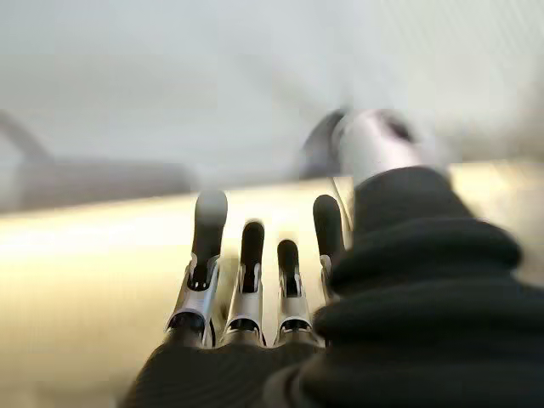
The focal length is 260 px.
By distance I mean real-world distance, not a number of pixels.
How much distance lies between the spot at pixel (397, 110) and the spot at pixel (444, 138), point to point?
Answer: 9.3 centimeters
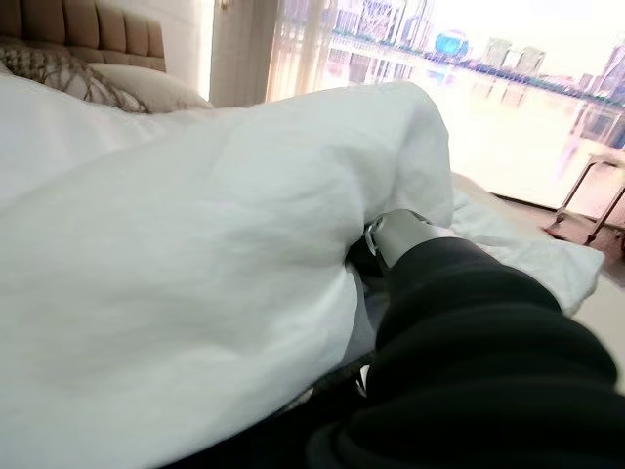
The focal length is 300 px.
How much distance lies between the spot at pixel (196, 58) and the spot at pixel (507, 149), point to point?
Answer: 299.7 centimeters
